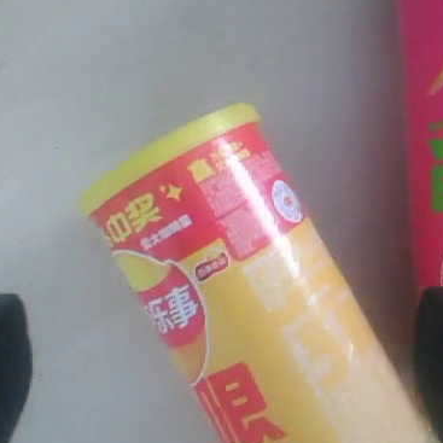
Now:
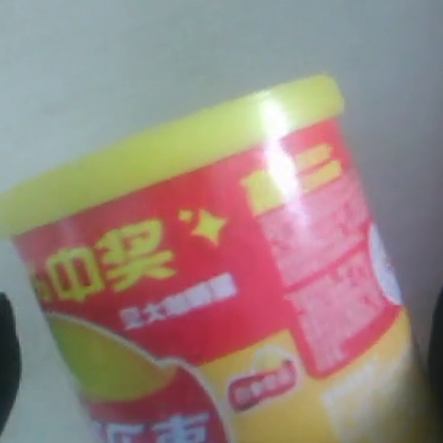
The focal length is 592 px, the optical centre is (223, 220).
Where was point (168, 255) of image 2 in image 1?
[157, 209]
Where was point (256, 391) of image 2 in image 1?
[208, 270]
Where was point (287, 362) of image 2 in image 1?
[222, 254]
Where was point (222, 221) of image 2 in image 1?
[180, 188]
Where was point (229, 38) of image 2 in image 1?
[191, 105]
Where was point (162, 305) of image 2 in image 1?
[158, 234]
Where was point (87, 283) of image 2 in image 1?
[124, 230]
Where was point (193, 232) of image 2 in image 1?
[167, 196]
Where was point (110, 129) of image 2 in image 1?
hidden
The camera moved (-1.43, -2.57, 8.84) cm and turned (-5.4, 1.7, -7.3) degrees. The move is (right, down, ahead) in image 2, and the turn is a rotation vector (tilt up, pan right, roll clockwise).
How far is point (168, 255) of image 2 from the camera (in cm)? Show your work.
Same point in image 1: (157, 209)
Lens distortion: small
Corrected for the turn = (157, 209) rotated by (5.4, -1.7, 7.3) degrees = (144, 143)
Parallax in y = 143 - 255 = -112 px
Pixels from centre = 143 - 220 = -77 px
Depth = (focal length · move down - pixels from centre · move ahead) / parallax = (592 · (-2.57) - (-77) · 8.84) / (-112) = (-1521.44 - (-680.68)) / (-112) = -840.76 / (-112) = 7.5 cm
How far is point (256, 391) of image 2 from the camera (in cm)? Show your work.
Same point in image 1: (208, 270)
Lens distortion: small
Corrected for the turn = (208, 270) rotated by (5.4, -1.7, 7.3) degrees = (188, 211)
Parallax in y = 211 - 391 = -180 px
Pixels from centre = 211 - 220 = -9 px
Depth = (focal length · move down - pixels from centre · move ahead) / parallax = (592 · (-2.57) - (-9) · 8.84) / (-180) = (-1521.44 - (-79.56)) / (-180) = -1441.88 / (-180) = 8.0 cm
